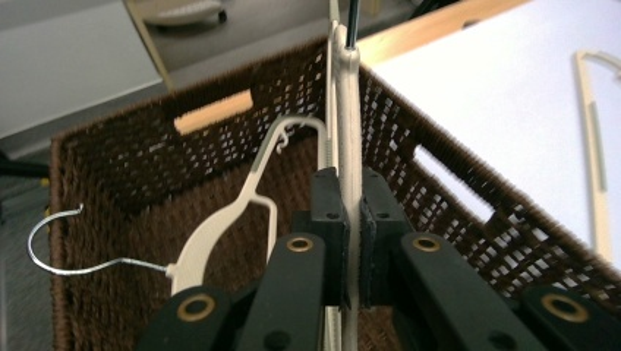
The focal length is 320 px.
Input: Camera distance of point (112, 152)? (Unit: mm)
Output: approximately 275 mm
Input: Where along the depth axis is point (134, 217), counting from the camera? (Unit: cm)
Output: approximately 32.5 cm
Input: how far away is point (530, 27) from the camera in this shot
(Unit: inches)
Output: approximately 20.8 in
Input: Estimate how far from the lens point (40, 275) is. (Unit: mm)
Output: approximately 911 mm
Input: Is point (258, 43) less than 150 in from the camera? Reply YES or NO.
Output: YES
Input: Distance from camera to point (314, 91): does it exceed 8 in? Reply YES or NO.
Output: YES
